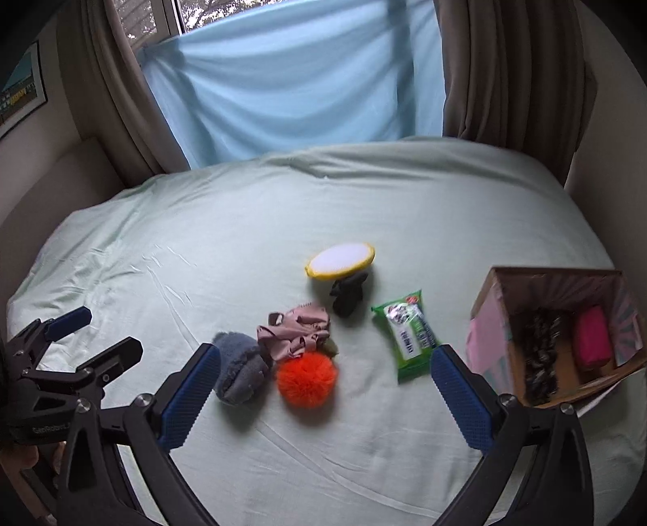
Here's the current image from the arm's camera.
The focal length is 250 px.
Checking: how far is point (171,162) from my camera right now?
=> 90.5cm, roughly.
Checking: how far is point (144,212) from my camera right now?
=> 72.2cm, roughly.
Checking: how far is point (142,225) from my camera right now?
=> 67.1cm, roughly.
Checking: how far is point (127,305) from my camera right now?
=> 44.2cm, roughly.
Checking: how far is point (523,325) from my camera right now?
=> 26.8cm, roughly.
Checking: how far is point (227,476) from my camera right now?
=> 22.0cm, roughly.
